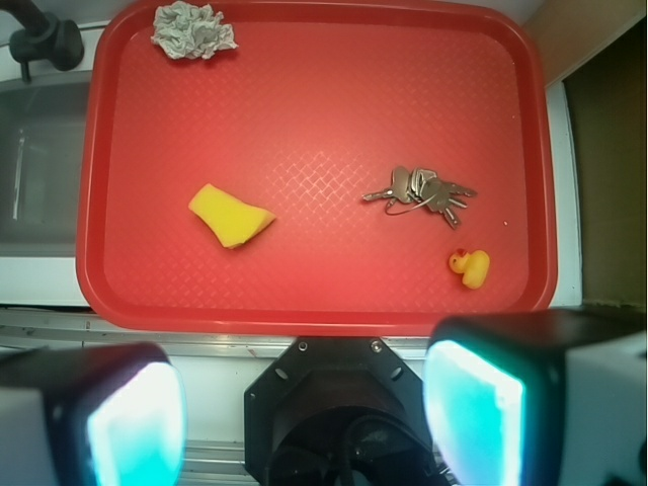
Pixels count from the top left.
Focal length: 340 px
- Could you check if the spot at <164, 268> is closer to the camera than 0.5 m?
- Yes
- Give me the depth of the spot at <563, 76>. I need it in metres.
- That's 0.270 m.
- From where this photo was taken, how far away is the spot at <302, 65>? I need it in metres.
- It's roughly 0.301 m from the lens.
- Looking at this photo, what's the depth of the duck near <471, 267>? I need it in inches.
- It's about 10.5 in away.
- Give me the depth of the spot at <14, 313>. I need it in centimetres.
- Around 28.7 cm.
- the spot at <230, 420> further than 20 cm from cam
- Yes
